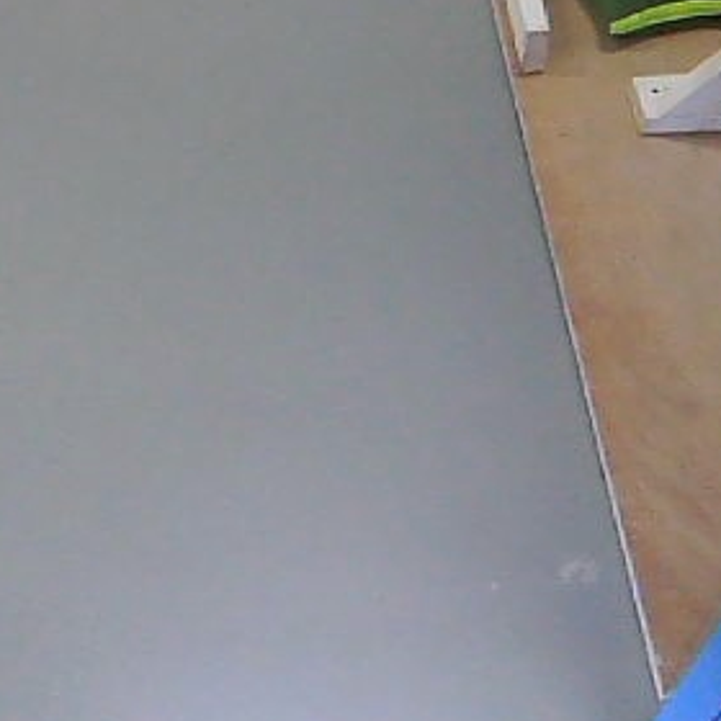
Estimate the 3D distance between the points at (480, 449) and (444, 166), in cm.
41.4
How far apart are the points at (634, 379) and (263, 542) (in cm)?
46.2
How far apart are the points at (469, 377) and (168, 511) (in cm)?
37.7
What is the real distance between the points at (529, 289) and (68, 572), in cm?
63.0
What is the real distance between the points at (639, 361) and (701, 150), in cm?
35.2
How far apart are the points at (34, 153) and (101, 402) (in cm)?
40.0
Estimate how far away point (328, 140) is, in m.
1.714
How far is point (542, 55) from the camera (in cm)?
175.4
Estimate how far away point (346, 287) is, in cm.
156.4
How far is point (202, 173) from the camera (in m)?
1.687
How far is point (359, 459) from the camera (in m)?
1.407
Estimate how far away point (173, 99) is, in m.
1.767
